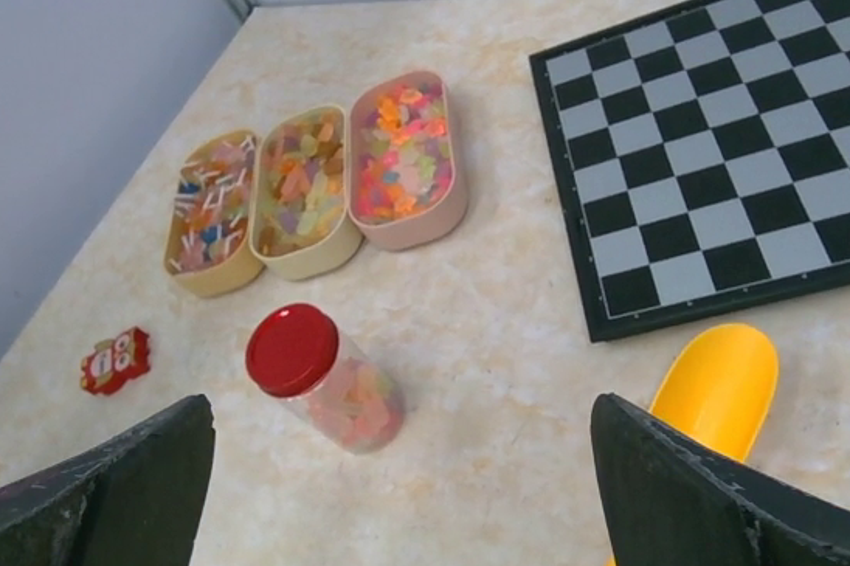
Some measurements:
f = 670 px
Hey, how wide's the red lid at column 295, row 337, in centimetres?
around 6.2 centimetres
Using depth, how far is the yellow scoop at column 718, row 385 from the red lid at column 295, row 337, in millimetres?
around 260 millimetres
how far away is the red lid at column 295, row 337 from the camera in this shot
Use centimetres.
around 43.4 centimetres
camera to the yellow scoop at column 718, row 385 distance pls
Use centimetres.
around 38.9 centimetres
